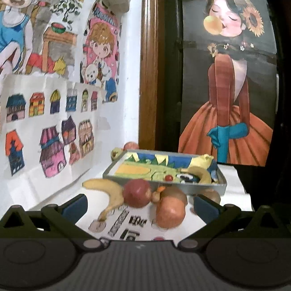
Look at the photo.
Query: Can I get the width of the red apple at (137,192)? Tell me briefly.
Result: Maybe 3 inches.
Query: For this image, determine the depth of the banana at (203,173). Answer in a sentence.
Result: Its depth is about 19 inches.
